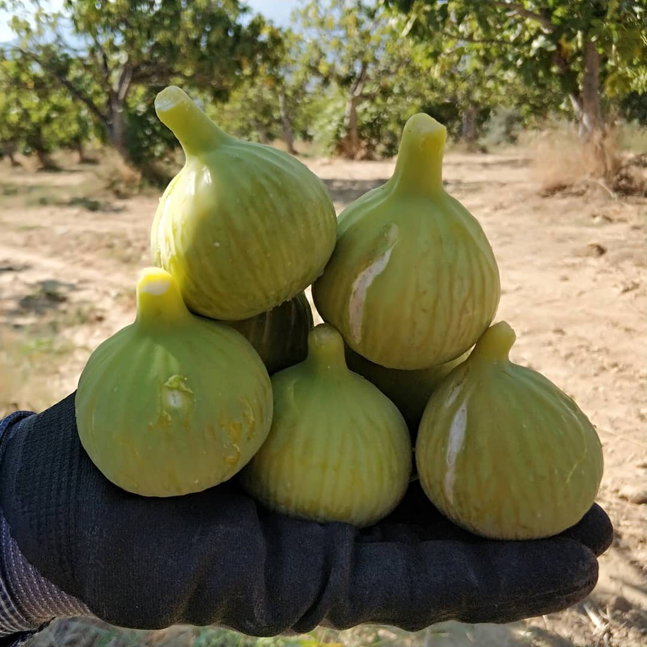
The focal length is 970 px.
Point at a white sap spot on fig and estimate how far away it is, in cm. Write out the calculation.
Position in the image: (366, 284)
Edge pixels: (351, 334), (394, 224)
Apparent size = sqrt((394 - 351)^2 + (334 - 224)^2) = 118 px
Actual size ≈ 3.6 cm
Depth = focal length * actual size / apparent size = 970 * 3.6 / 118 = 29.6 cm
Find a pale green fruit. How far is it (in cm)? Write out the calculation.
Position in the image: (410, 265)
Edge pixels: (402, 368), (421, 114)
Apparent size = sqrt((421 - 402)^2 + (368 - 114)^2) = 255 px
Actual size ≈ 7.9 cm
Depth = focal length * actual size / apparent size = 970 * 7.9 / 255 = 30.1 cm
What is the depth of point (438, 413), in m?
0.304
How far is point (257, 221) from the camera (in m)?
0.281
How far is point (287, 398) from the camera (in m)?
0.307
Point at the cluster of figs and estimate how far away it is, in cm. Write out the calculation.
Position in the image: (336, 373)
Edge pixels: (145, 268), (599, 470)
Apparent size = sqrt((599 - 145)^2 + (470 - 268)^2) = 497 px
Actual size ≈ 15.1 cm
Depth = focal length * actual size / apparent size = 970 * 15.1 / 497 = 29.5 cm
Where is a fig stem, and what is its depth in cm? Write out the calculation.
Position in the image: (420, 156)
Edge pixels: (415, 192), (426, 114)
Apparent size = sqrt((426 - 415)^2 + (192 - 114)^2) = 79 px
Actual size ≈ 2.5 cm
Depth = focal length * actual size / apparent size = 970 * 2.5 / 79 = 30.7 cm
